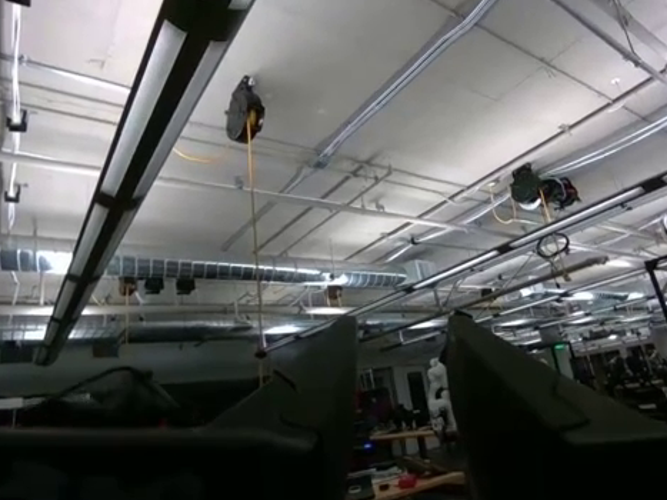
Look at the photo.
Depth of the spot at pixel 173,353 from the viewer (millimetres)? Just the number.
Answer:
5362
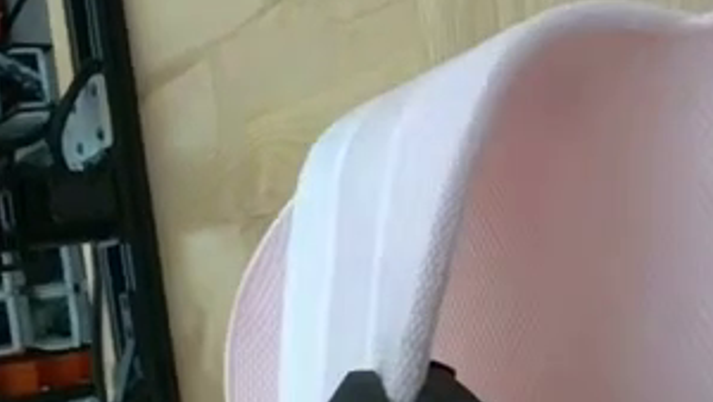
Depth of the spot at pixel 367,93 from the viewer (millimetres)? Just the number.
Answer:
315
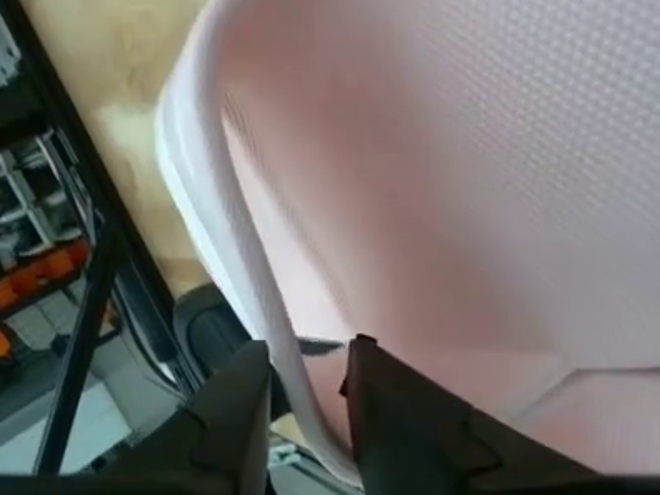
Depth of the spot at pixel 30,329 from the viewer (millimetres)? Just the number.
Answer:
2253
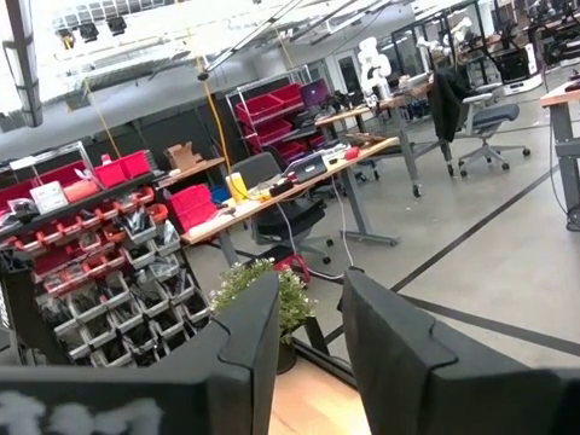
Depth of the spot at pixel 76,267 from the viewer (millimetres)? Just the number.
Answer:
2100
